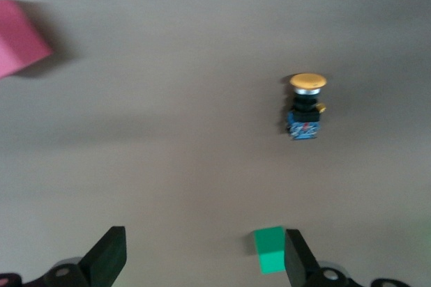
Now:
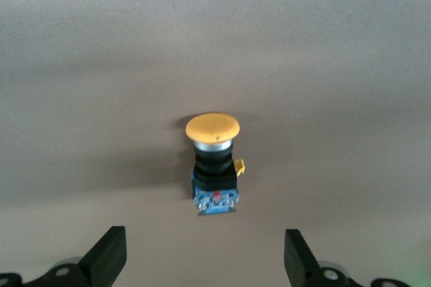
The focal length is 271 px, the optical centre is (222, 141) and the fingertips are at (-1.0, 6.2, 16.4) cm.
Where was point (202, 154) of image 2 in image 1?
[300, 96]
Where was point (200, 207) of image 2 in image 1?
[294, 134]
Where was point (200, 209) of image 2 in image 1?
[293, 135]
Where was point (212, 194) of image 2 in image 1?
[303, 124]
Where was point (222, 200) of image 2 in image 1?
[309, 130]
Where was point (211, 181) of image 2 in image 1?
[304, 115]
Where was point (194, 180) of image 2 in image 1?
[291, 116]
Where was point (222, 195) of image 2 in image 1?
[310, 126]
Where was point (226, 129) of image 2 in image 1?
[318, 81]
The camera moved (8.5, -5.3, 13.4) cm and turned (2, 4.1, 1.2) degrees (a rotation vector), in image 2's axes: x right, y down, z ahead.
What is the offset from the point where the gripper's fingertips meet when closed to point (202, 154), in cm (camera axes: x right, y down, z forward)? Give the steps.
Same point in image 1: (300, 96)
Lens distortion: small
With the camera's turn undone = (300, 96) rotated by (-2, -4.1, -1.2) degrees = (278, 105)
Disparity in x = 278 − 202 = 76 px
Pixels from centre = 278 − 222 = 56 px
Depth = (focal length × move right − pixels from centre × move ahead) / disparity = (271 × 8.5 − 56 × 13.4) / 76 = (2303.5 − 750.4) / 76 = 1553.1 / 76 = 20.4 cm
Right of the camera = (x − centre x) × depth / focal length = (202 − 222) × 20.4 / 271 = -1.5 cm
Down from the camera = (y − centre y) × depth / focal length = (154 − 141) × 20.4 / 271 = 1.0 cm
From the fingertips = (right, down, depth) − fingertips = (-1.5, 1.0, 20.4) − (-1.0, 6.2, 16.4) = (-0.5, -5.2, 4.0) cm
Between the fingers? no
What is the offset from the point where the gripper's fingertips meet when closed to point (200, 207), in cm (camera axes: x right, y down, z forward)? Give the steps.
Same point in image 1: (294, 134)
Lens distortion: small
With the camera's turn undone = (294, 134) rotated by (-2, -4.1, -1.2) degrees = (274, 142)
Disparity in x = 274 − 200 = 74 px
Pixels from centre = 274 − 222 = 52 px
Depth = (focal length × move right − pixels from centre × move ahead) / disparity = (271 × 8.5 − 52 × 13.4) / 74 = (2303.5 − 696.8) / 74 = 1606.7 / 74 = 21.7 cm
Right of the camera = (x − centre x) × depth / focal length = (200 − 222) × 21.7 / 271 = -1.8 cm
Down from the camera = (y − centre y) × depth / focal length = (207 − 141) × 21.7 / 271 = 5.3 cm
From the fingertips = (right, down, depth) − fingertips = (-1.8, 5.3, 21.7) − (-1.0, 6.2, 16.4) = (-0.8, -0.9, 5.3) cm
Between the fingers? no
